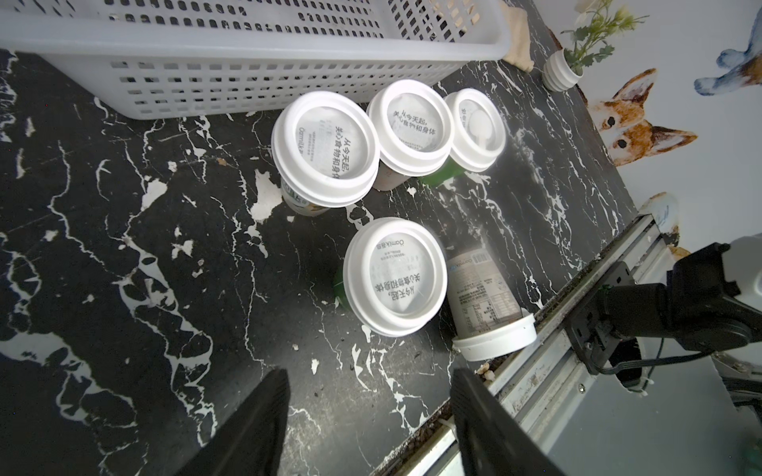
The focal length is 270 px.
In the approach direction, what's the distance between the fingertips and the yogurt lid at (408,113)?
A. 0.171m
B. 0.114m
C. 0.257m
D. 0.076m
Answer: A.
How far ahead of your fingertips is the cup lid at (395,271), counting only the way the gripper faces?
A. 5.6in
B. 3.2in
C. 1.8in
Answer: B.
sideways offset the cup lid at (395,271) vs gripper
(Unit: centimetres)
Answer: 1.5cm right
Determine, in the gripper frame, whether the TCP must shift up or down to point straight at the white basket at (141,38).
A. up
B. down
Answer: A.
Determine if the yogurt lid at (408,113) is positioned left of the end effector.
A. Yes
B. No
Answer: B.
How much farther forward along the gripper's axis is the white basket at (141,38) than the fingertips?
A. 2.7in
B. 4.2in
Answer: A.
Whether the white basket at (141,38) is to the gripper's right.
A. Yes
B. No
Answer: B.
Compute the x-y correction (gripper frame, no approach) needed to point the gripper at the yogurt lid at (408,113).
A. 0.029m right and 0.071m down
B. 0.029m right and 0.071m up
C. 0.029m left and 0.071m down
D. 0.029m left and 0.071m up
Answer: B.
